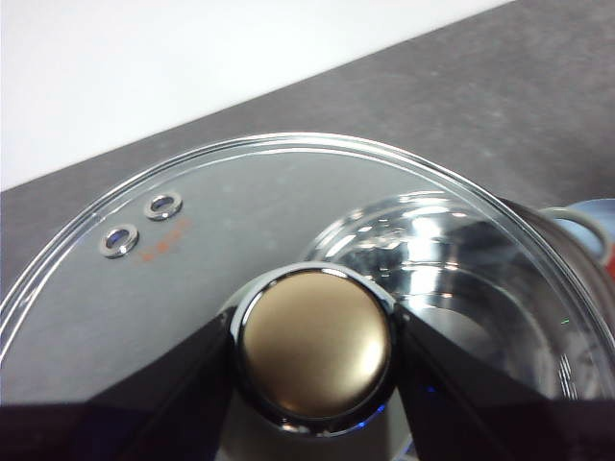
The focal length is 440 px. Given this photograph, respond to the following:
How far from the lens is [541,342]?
0.540 feet

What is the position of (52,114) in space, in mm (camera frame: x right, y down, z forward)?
(-404, -180, 676)

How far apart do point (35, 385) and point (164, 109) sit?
0.648 metres

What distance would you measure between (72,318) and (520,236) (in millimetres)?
173

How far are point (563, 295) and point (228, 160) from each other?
0.145 metres

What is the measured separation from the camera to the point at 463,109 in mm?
687

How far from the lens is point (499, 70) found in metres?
0.739

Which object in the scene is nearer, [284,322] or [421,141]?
[284,322]

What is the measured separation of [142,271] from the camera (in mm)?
175

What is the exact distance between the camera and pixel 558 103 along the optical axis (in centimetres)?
65.8

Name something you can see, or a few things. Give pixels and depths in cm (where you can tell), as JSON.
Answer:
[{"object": "steamer", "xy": [461, 260], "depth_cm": 18.1}, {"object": "glass dome", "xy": [193, 250]}]

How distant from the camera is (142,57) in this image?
0.667 m

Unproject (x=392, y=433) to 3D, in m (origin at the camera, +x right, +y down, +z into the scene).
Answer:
(0.021, 0.055, 0.118)

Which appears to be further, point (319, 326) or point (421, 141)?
point (421, 141)

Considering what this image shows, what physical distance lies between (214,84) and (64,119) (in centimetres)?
23.9

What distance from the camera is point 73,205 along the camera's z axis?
697mm

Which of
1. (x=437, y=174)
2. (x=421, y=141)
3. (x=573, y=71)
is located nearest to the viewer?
(x=437, y=174)

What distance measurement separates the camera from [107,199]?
0.185 m
